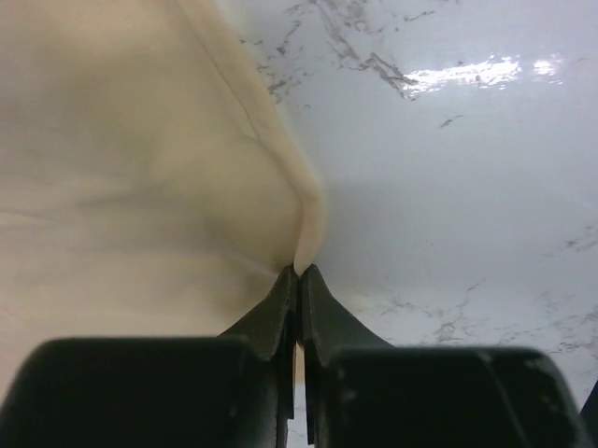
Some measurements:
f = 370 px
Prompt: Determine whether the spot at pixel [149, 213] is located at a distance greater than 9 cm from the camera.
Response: Yes.

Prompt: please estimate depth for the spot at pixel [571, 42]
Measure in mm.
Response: 96 mm.

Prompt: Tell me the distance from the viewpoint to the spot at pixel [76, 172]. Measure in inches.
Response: 5 in.

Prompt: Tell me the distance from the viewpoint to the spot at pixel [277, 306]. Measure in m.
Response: 0.10 m.

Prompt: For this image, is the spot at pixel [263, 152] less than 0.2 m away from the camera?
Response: Yes.

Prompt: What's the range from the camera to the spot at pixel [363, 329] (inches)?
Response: 3 in.

